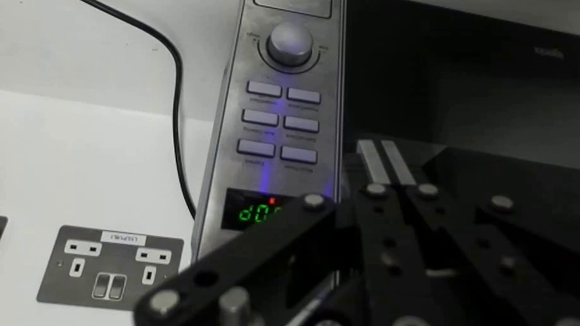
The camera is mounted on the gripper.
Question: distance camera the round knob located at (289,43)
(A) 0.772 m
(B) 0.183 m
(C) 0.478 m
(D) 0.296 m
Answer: D

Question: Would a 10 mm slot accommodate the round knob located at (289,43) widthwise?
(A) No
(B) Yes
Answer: A

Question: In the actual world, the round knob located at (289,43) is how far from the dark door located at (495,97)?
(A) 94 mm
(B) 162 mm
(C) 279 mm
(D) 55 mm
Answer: B

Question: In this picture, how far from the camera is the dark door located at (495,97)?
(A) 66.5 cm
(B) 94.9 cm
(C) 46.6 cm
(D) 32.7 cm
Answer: D

